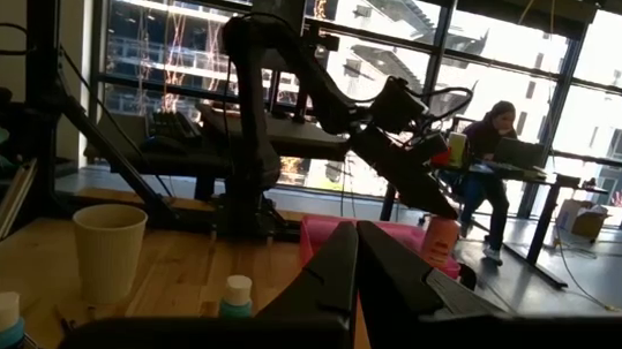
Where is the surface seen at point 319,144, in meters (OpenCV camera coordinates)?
(0.026, -0.092, 1.151)

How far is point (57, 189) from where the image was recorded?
698 millimetres

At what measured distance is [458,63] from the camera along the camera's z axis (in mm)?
3618

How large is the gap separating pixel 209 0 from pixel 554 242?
382.1cm

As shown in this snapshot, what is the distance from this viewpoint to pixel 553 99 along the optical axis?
3.791 metres

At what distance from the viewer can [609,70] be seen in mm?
3731

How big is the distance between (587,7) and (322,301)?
4497 mm

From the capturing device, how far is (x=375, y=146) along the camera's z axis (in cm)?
58.5

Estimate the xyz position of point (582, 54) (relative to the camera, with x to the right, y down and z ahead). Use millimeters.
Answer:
(2749, -1217, 3664)

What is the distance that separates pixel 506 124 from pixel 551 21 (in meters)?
1.496

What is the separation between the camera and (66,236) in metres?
0.624

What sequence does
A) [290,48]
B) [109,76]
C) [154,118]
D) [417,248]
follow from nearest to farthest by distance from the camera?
1. [290,48]
2. [417,248]
3. [154,118]
4. [109,76]

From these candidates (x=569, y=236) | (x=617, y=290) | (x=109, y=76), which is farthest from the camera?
(x=569, y=236)

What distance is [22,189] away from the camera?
2.054 feet

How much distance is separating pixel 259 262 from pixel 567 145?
170.71 inches

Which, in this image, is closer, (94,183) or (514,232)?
(94,183)

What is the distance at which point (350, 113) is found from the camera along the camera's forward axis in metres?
0.583

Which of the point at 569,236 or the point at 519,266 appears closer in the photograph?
the point at 519,266

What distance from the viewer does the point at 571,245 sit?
11.568ft

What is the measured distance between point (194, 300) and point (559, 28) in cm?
432.8

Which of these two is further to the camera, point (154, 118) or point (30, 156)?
point (154, 118)

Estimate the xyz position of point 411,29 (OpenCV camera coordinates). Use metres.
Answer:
(0.954, -1.379, 3.509)

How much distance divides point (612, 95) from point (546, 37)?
3.283 feet
